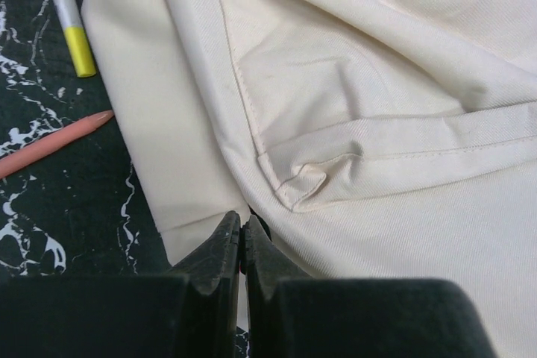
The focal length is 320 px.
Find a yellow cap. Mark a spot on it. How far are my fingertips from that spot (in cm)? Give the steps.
Where the fingertips would meet: pixel (240, 220), depth ~ 14.9 cm
Yellow cap: pixel (74, 33), depth ~ 21.3 cm
Forward = object depth - fingertip depth = 21.3 - 14.9 = 6.4 cm
Right of the fingertips ~ -11.2 cm
Down from the fingertips ~ -11.7 cm
Distance = sqrt(forward**2 + right**2 + down**2) = sqrt(6.4**2 + (-11.2)**2 + (-11.7)**2) = 17.4 cm
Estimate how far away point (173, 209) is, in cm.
19.1
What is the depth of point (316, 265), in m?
0.177
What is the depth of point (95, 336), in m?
0.030
